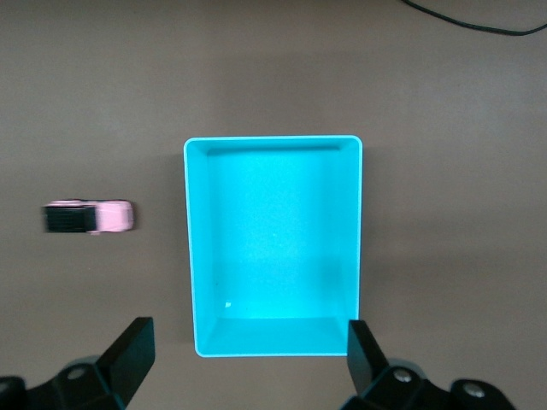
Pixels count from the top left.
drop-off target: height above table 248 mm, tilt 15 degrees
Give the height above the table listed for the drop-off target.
The listed height above the table is 248 mm.
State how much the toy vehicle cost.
Can't tell from the photo.
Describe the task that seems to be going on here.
The gripper seems to be set up to move the small toy vehicle into the blue container.
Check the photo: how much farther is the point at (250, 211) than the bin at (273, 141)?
3.1 inches
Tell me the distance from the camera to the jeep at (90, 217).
19.9 inches
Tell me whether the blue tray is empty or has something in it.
The blue tray is empty.
